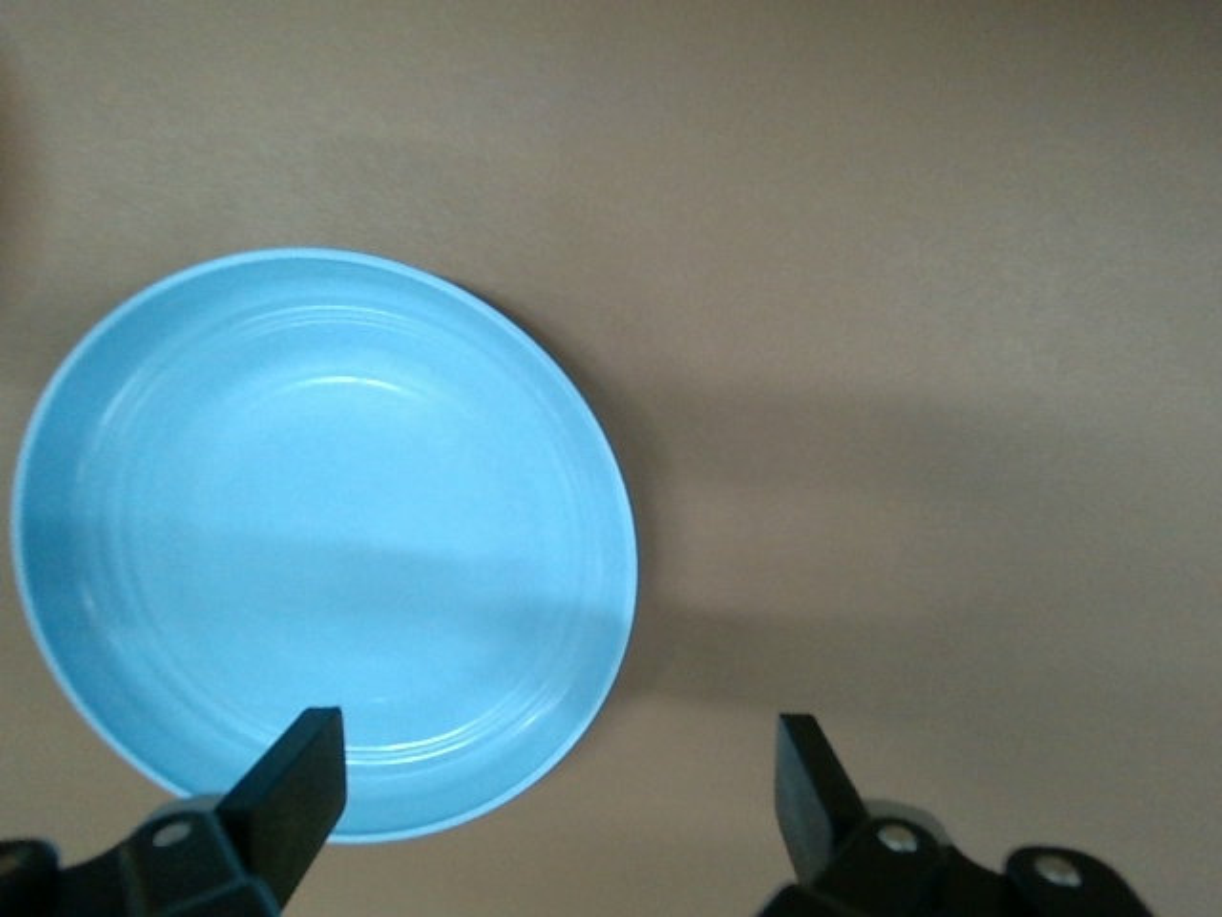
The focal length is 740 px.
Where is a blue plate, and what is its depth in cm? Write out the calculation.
Pixel: (323, 537)
Edges: (21, 448), (629, 632)
Apparent span = √((629 − 21)² + (632 − 448)²) = 635 px
True span ≈ 19.9 cm
Depth = focal length × true span ÷ apparent span = 740 × 19.9 ÷ 635 = 23.2 cm
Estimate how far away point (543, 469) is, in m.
0.243
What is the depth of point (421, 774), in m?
0.261
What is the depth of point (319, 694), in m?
0.262
